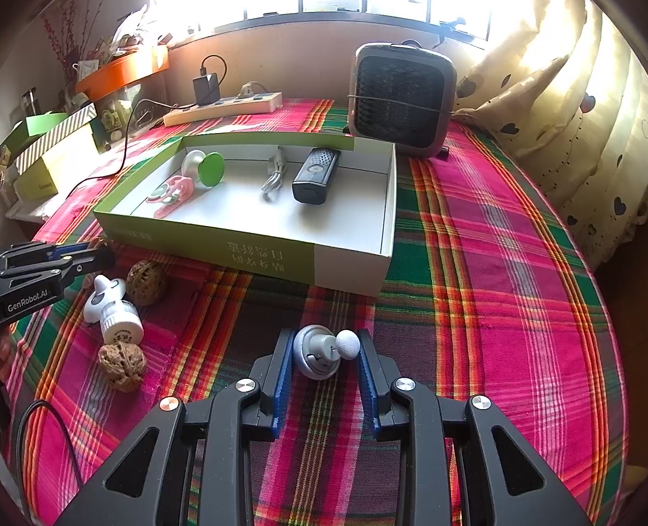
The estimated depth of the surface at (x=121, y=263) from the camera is 16.1 cm.
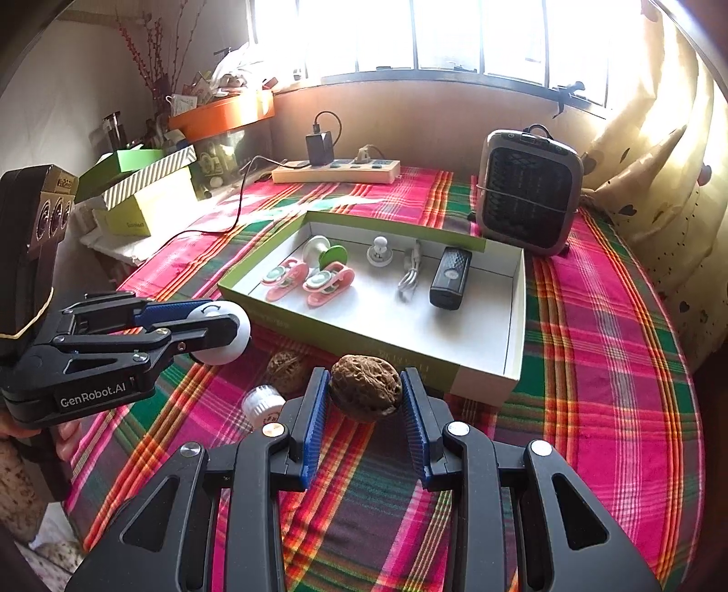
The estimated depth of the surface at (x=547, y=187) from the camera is 22.1 cm.
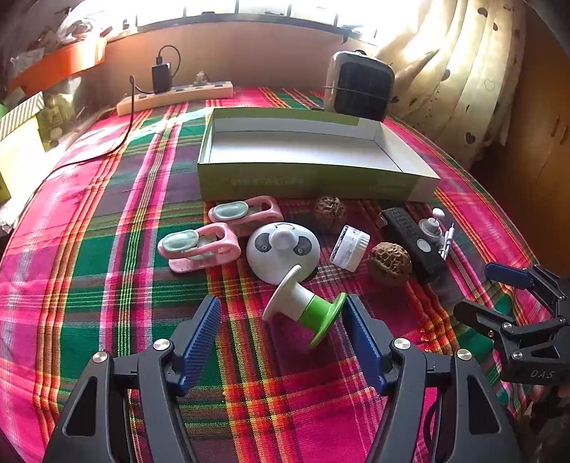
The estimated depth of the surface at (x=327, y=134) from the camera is 30.0 cm.
